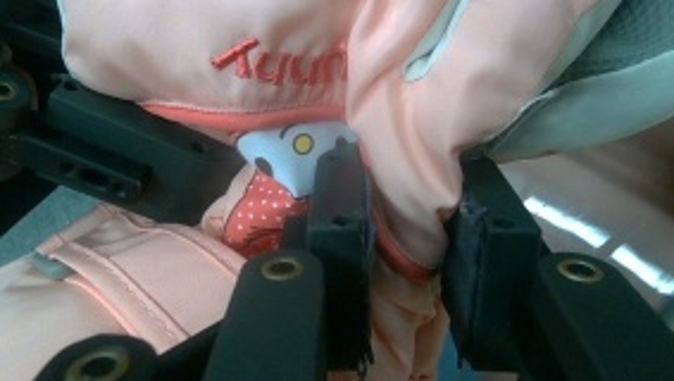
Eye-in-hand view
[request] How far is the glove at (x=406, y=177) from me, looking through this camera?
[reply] 8.7 cm
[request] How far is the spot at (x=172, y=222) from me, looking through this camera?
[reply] 10.2 cm
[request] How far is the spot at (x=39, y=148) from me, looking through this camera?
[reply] 8.9 cm
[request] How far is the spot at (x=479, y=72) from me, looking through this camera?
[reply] 7.8 cm
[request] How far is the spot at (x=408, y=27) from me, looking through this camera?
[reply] 8.2 cm
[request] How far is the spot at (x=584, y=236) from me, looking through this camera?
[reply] 24.0 cm
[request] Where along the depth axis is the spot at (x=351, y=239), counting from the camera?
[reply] 7.3 cm
